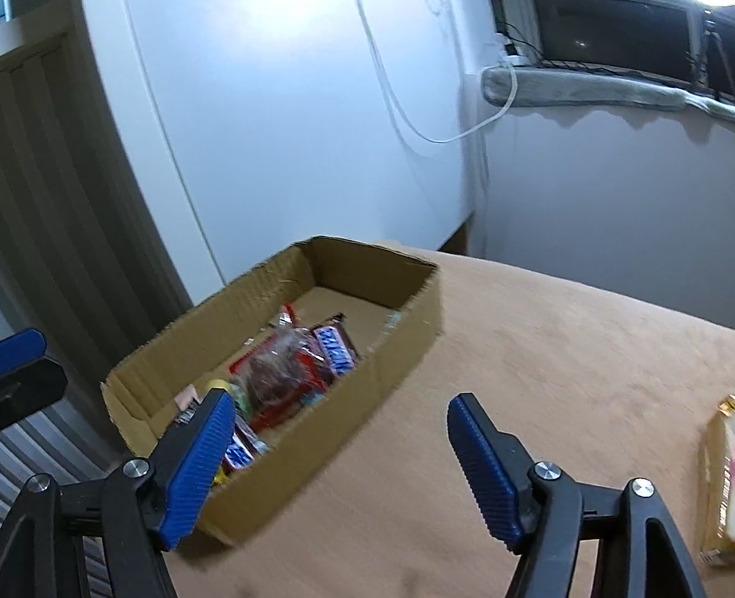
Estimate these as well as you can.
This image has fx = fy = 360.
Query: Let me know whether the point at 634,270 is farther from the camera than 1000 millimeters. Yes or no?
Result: No.
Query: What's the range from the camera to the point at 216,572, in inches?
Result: 6.5 inches.
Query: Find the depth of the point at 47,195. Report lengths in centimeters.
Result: 25.7 centimeters.
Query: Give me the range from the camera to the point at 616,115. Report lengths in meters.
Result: 0.494 meters.
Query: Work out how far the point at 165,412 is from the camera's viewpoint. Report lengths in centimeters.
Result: 27.9 centimeters.
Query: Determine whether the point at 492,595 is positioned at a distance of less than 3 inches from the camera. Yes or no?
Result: No.
